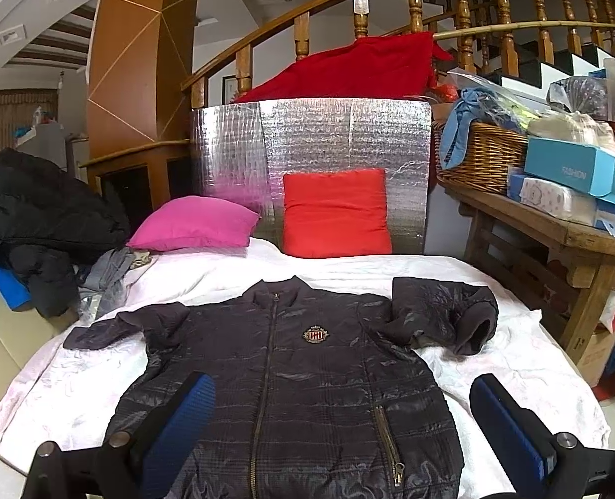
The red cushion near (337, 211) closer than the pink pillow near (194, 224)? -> no
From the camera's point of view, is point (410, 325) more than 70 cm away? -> no
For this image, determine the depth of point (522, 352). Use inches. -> around 18 in
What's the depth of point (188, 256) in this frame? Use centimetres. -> around 92 cm
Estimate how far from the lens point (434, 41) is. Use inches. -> around 41 in
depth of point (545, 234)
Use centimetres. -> around 51 cm
